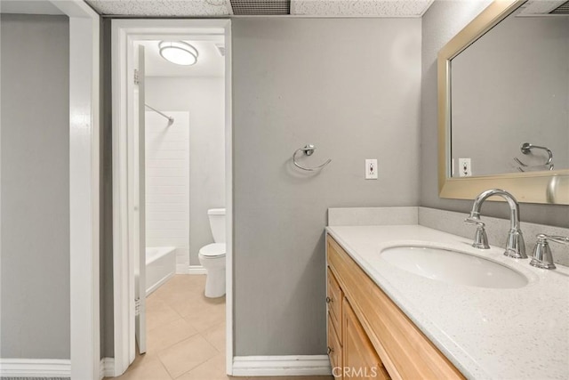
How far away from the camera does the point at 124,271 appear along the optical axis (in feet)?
4.42

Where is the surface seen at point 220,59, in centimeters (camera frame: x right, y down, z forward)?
(-66, -135, 231)

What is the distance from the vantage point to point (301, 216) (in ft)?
4.34

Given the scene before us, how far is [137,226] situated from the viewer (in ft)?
4.74

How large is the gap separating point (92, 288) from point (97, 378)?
51 centimetres

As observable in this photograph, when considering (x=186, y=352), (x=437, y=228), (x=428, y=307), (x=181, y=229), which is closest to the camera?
(x=428, y=307)

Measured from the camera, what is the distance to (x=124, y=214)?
1.35m

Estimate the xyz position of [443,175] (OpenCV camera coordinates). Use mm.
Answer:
(806, -72, 1141)

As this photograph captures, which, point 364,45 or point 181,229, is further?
point 181,229

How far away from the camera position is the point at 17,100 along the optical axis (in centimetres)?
129

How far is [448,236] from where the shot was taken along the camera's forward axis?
1.02 m

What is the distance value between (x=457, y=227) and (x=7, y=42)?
8.53 feet

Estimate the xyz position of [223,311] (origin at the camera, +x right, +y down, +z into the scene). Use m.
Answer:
(-0.52, 1.05, 1.93)

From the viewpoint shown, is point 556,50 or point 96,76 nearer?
point 556,50

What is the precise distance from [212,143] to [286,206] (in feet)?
5.85

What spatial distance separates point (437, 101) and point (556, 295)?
1017 millimetres

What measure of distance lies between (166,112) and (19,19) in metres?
1.42

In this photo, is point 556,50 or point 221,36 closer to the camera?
point 556,50

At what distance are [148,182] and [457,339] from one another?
3062 mm

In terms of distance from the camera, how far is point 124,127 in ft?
4.41

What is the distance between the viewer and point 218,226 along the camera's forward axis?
2568 mm

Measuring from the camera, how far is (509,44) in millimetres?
820

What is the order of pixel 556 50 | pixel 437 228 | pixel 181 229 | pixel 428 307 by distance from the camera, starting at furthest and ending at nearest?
1. pixel 181 229
2. pixel 437 228
3. pixel 556 50
4. pixel 428 307
